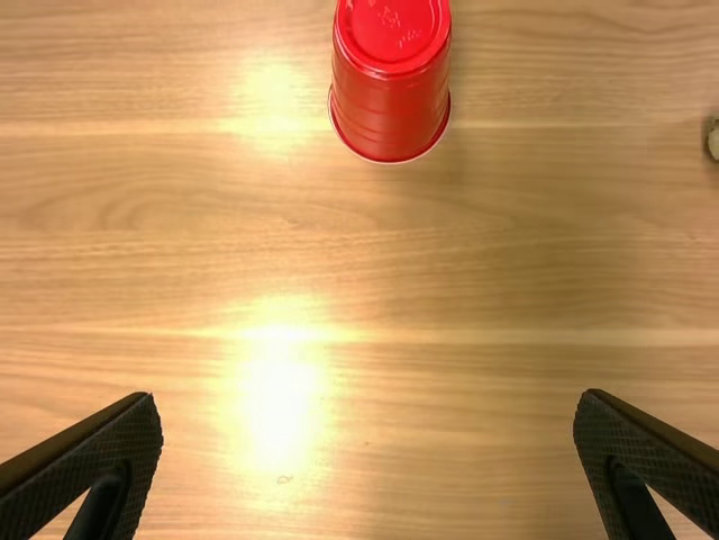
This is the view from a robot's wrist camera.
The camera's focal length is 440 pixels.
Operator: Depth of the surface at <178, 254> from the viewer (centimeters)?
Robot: Roughly 34.3 cm.
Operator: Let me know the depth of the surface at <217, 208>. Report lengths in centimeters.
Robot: Roughly 34.3 cm.
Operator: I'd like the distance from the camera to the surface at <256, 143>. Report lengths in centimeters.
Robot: Roughly 34.4 cm.
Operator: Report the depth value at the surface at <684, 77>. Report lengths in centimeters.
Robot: Roughly 33.4 cm.
